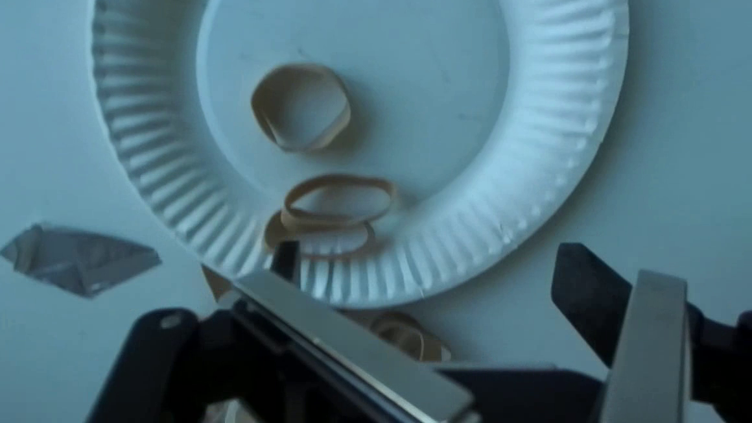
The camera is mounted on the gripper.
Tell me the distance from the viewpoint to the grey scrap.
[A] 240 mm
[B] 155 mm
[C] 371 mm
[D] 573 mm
A
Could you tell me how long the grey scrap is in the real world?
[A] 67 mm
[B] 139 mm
A
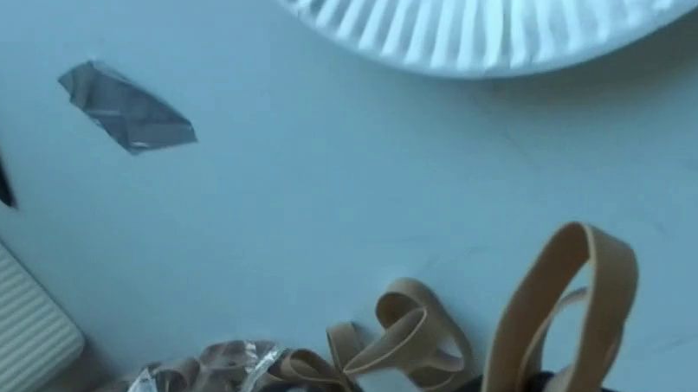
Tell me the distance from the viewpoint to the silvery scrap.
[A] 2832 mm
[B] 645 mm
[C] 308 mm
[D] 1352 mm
C
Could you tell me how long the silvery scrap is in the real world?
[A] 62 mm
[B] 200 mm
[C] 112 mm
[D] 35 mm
A
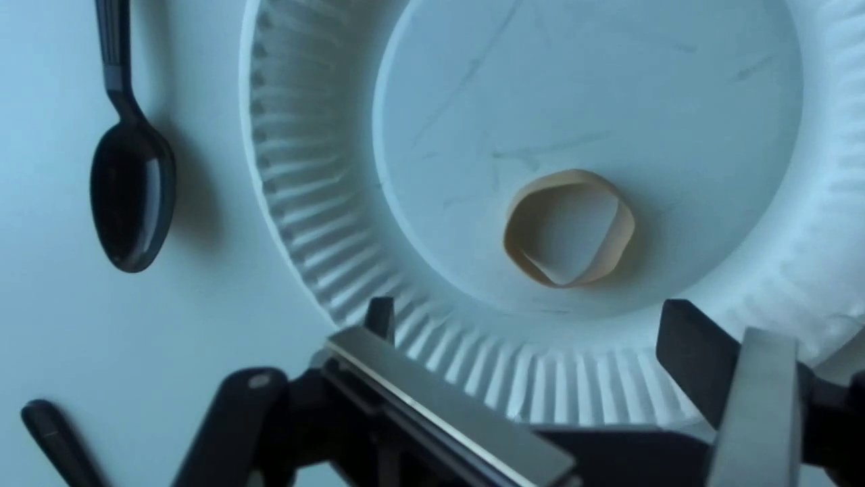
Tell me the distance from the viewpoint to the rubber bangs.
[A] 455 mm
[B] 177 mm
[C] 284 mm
B
